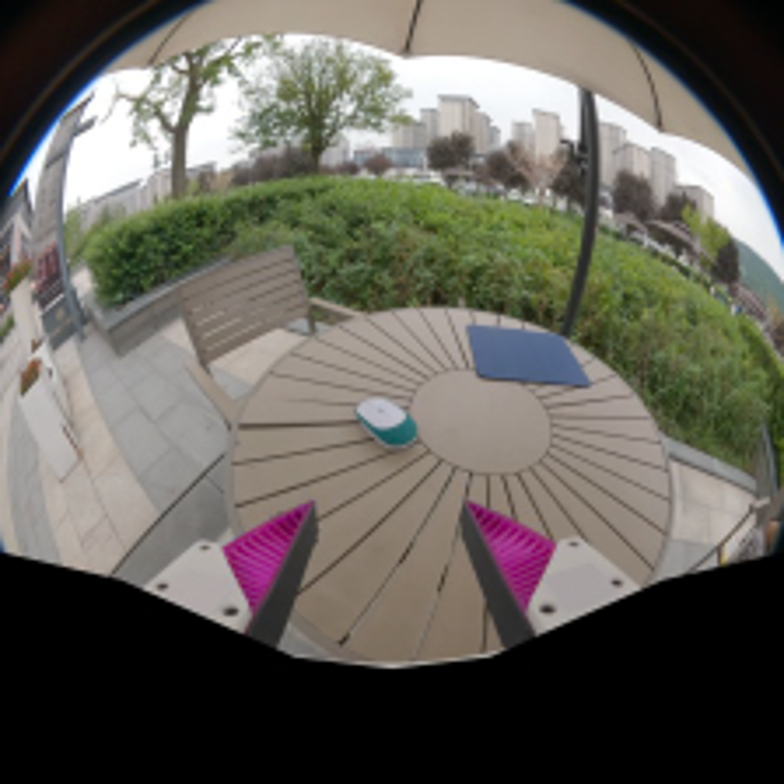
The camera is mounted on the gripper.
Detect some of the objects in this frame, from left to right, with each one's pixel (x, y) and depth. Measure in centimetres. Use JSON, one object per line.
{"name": "brown slatted chair", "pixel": [246, 299], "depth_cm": 90.9}
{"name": "white and teal mouse", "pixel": [390, 425], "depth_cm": 40.8}
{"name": "dark blue mouse pad", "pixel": [540, 358], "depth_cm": 59.6}

